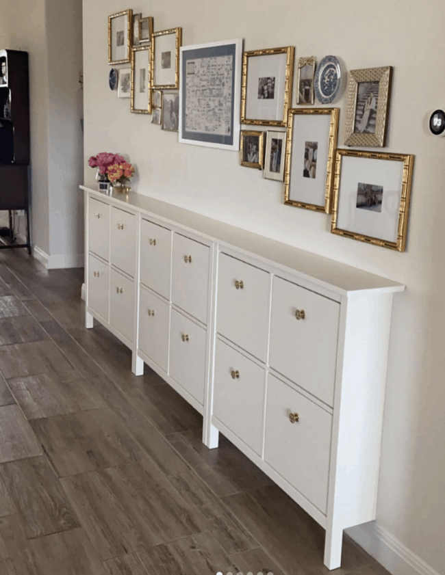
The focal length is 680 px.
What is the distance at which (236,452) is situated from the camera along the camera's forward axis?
2.92 metres

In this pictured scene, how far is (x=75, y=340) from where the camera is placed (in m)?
4.27

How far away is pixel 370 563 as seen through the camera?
2240 mm

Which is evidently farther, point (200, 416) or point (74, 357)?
point (74, 357)

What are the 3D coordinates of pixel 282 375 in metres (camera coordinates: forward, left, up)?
(2.34, -0.21, -0.30)

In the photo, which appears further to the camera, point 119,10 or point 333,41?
point 119,10

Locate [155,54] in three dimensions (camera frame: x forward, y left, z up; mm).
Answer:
(3740, 368, 1286)

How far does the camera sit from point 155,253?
3377 mm

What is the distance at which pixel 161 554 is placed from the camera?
222 cm

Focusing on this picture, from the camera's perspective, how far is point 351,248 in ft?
7.80

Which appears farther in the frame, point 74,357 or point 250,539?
point 74,357

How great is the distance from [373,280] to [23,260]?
492 cm

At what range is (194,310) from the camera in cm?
300

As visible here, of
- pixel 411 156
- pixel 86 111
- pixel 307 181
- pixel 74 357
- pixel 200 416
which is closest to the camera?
pixel 411 156

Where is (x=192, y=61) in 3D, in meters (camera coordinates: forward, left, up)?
(3.34, 0.15, 1.11)

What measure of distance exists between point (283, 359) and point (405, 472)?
53 cm

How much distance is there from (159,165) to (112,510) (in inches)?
81.5

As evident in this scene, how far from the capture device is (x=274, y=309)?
93.4 inches

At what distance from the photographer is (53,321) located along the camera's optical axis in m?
4.63

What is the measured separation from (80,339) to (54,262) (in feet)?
6.86

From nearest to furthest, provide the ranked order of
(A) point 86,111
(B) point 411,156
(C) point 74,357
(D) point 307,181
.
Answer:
(B) point 411,156 < (D) point 307,181 < (C) point 74,357 < (A) point 86,111

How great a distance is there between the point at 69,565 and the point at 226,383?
924 millimetres

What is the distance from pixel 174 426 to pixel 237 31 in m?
1.79
